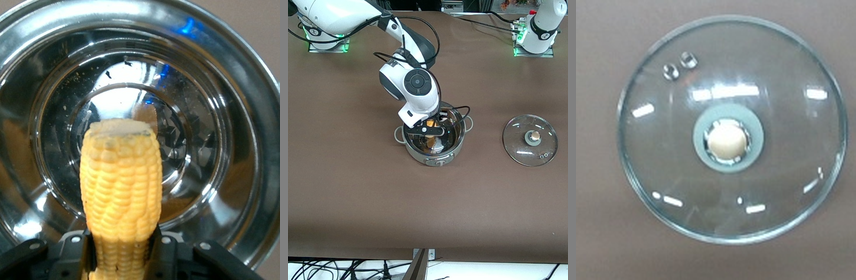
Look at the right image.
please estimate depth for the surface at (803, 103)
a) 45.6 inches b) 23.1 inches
b
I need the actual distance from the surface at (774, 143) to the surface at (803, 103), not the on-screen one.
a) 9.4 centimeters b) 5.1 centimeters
b
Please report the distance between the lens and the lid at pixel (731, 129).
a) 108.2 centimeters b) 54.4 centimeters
b
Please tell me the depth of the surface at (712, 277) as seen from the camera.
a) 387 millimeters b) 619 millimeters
b
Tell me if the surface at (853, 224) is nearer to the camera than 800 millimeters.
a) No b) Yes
b
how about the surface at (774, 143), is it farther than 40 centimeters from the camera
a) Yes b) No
a
